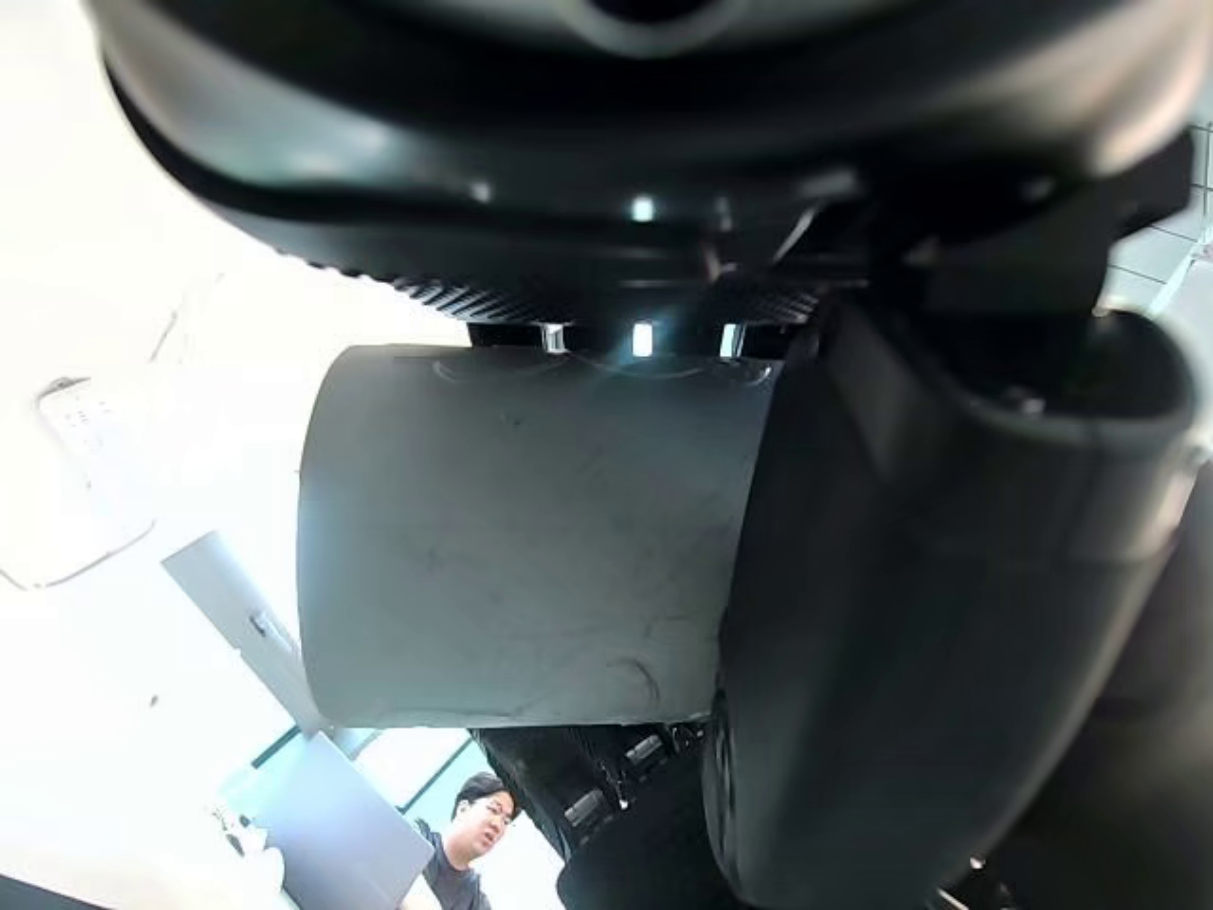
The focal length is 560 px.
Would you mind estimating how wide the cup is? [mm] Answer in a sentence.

I'd estimate 57 mm.

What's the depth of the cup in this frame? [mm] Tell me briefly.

Maybe 73 mm.

